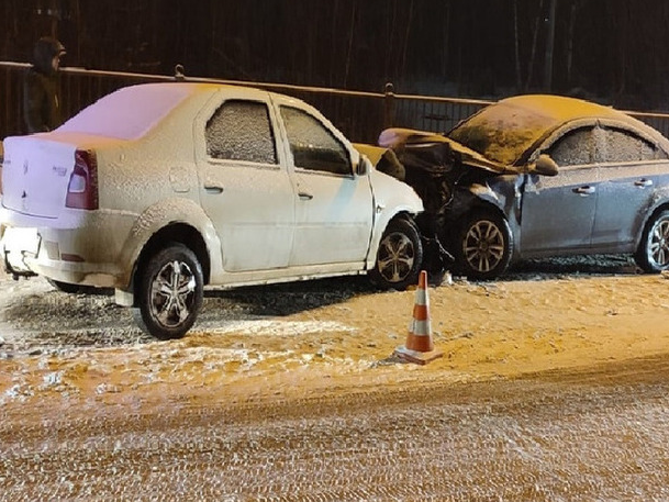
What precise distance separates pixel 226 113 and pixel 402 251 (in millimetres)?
2011

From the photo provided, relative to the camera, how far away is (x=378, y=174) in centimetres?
602

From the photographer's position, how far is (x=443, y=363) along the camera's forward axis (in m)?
4.74

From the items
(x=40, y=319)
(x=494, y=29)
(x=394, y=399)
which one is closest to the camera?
(x=394, y=399)

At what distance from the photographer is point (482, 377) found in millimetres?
4531

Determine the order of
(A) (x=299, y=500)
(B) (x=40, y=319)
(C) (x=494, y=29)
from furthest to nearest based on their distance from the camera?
(C) (x=494, y=29)
(B) (x=40, y=319)
(A) (x=299, y=500)

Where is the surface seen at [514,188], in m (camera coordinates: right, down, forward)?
(1.63, -0.57, 6.80)

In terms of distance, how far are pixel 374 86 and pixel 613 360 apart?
4.87 meters

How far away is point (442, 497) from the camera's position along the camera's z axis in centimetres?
320

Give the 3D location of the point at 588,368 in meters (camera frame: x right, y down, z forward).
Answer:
(1.60, 0.74, 4.78)

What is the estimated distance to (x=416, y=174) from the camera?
6.79 m

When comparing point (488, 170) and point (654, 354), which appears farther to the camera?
point (488, 170)

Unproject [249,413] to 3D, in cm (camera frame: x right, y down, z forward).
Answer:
(-43, 82, 385)

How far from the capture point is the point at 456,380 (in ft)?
14.6

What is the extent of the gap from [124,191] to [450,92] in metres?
5.44

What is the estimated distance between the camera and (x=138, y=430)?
11.9 feet

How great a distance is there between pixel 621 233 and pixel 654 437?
381 centimetres

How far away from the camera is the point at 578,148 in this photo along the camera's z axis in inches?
279

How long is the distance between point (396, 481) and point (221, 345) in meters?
1.83

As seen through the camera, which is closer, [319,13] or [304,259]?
[304,259]

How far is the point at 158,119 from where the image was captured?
4608 mm

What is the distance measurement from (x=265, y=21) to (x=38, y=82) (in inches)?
104

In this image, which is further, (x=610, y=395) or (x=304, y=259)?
(x=304, y=259)
